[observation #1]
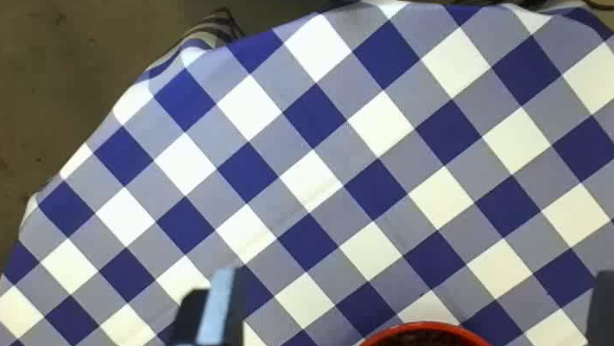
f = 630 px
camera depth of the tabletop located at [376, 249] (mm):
601
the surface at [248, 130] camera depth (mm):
594
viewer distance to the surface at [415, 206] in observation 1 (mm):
590
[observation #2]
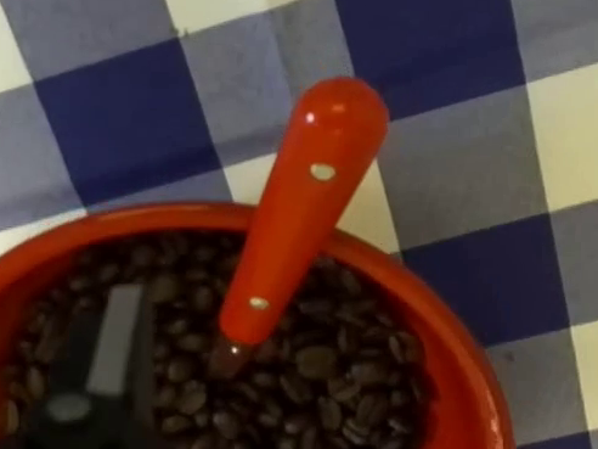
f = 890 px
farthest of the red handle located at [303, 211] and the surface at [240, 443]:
surface at [240, 443]
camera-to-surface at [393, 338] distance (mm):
260
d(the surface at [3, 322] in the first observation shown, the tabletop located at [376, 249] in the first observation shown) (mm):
404
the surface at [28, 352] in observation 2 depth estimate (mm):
263
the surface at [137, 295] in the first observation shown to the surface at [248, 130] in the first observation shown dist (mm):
207
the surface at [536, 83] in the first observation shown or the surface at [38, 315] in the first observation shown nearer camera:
surface at [536, 83] in the first observation shown
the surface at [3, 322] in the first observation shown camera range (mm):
660
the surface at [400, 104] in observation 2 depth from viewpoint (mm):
258
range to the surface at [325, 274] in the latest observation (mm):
255
